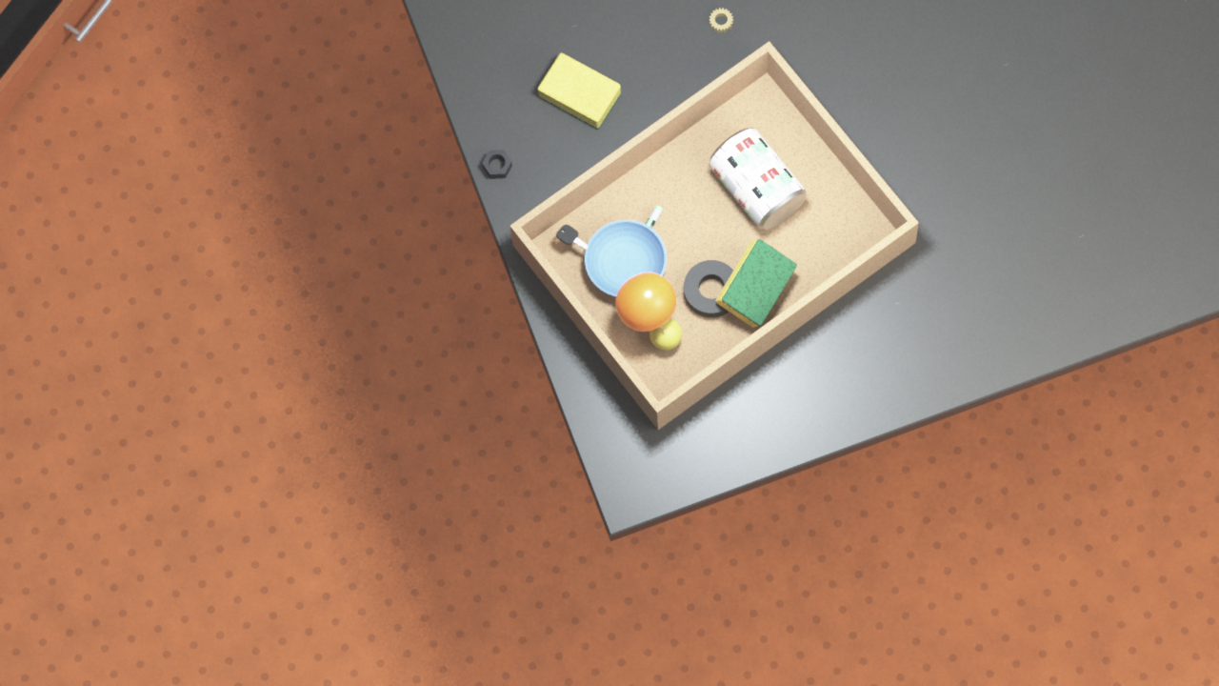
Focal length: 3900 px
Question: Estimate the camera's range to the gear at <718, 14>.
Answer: 16.2 feet

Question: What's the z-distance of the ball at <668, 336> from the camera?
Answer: 15.7 feet

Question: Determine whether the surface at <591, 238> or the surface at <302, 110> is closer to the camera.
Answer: The surface at <591, 238>

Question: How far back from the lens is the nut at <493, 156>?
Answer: 16.0 feet

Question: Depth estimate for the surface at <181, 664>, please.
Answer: 17.9 feet

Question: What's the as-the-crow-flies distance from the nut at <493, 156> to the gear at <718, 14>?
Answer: 1.1 feet

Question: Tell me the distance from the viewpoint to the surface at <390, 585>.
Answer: 17.9 feet

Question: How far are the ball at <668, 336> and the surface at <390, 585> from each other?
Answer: 2.8 feet

